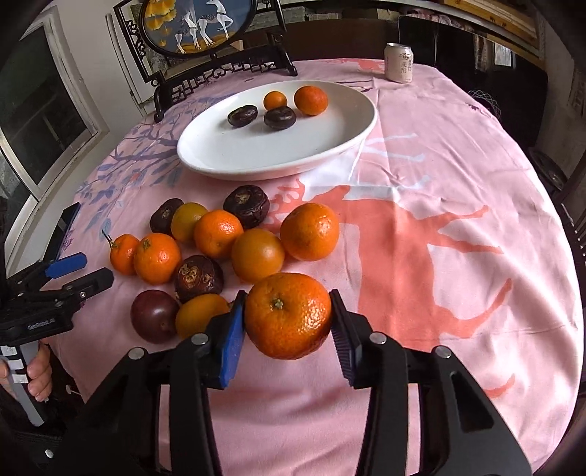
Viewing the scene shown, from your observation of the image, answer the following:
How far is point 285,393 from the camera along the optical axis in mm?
109

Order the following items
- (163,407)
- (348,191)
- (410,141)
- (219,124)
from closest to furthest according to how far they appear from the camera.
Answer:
(163,407) → (348,191) → (410,141) → (219,124)

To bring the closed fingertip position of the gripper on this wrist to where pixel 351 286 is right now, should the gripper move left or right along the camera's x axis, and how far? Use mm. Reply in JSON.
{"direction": "right", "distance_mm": 40}

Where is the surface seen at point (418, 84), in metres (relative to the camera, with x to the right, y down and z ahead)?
(0.279, -0.337, 0.343)

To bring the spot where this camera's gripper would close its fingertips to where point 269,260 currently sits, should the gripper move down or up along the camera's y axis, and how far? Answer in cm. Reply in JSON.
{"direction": "up", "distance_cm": 2.3}

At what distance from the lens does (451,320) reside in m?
0.113

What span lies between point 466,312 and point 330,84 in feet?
1.125

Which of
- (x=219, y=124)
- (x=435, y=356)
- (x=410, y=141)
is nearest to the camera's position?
(x=435, y=356)

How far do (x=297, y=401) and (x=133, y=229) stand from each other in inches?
9.67

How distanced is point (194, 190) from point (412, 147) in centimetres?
25.1

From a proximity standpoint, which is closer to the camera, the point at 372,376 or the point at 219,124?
the point at 372,376

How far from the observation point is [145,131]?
1.447 ft

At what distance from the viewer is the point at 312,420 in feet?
0.310

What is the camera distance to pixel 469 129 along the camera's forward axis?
22.0cm

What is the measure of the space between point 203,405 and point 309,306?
0.203 ft

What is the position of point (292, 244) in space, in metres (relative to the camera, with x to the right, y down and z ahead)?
(0.001, 0.003, 0.142)

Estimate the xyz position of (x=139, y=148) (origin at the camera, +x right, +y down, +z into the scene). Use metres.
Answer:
(-0.326, -0.195, 0.378)

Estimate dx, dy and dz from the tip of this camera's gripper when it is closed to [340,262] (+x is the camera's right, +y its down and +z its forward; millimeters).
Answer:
(35, -20, 27)

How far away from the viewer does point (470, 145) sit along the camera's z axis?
0.661 feet

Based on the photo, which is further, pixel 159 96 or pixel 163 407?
pixel 159 96

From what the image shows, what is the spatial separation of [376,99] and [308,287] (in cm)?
33.6

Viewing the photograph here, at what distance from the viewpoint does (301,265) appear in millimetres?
160

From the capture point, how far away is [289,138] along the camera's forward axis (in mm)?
250

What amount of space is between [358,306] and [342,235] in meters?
0.056

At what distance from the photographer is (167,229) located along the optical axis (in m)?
0.190

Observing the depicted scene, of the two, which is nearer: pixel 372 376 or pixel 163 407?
pixel 372 376

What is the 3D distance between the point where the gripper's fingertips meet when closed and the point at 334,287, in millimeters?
34
